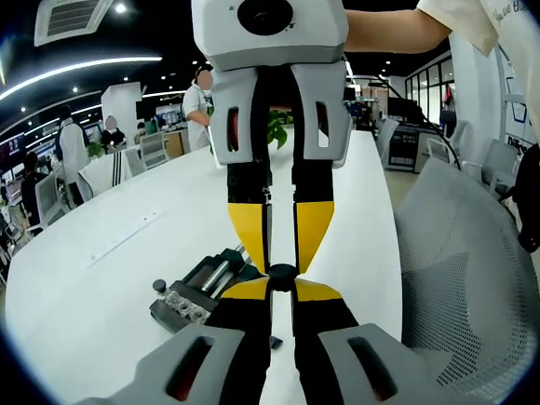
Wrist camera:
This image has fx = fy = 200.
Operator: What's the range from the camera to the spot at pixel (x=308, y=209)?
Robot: 4.2 inches
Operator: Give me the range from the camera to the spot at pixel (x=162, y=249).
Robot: 14.6 inches
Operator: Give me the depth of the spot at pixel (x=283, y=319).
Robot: 8.7 inches
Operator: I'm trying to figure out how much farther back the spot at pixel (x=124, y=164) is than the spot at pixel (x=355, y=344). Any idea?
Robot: 33.8 inches
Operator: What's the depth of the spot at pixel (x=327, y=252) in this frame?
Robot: 12.9 inches
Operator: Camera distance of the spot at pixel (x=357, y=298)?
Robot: 9.1 inches
